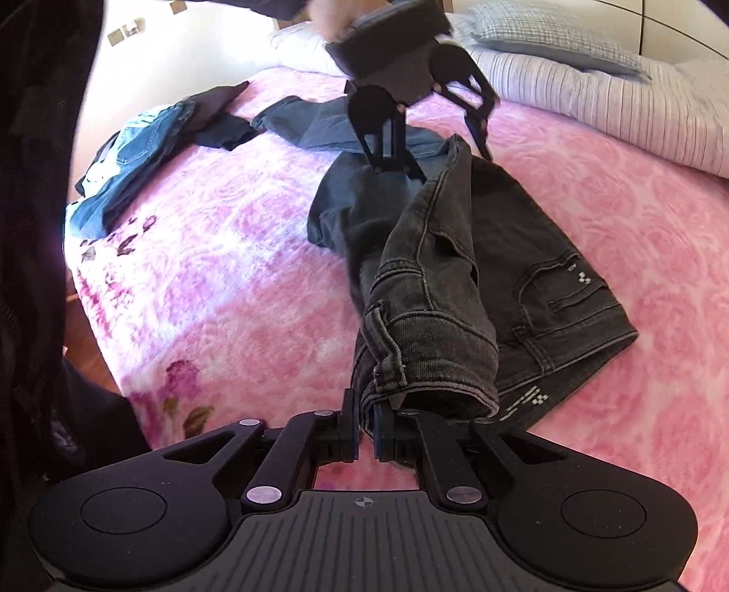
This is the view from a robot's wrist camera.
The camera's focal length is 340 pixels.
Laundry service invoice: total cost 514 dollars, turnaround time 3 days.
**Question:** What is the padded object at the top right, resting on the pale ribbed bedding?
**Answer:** A pillow

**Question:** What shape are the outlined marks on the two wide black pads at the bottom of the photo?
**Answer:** The outlined marks are oval.

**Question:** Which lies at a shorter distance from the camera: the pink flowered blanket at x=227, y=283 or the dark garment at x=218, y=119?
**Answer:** pink flowered blanket

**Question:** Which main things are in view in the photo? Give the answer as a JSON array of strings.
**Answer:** ["dark jeans", "pink floral bed cover", "pillow", "pale ribbed bedding", "pile of clothes", "black grippers"]

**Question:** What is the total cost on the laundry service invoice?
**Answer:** The total cost is 514 dollars.

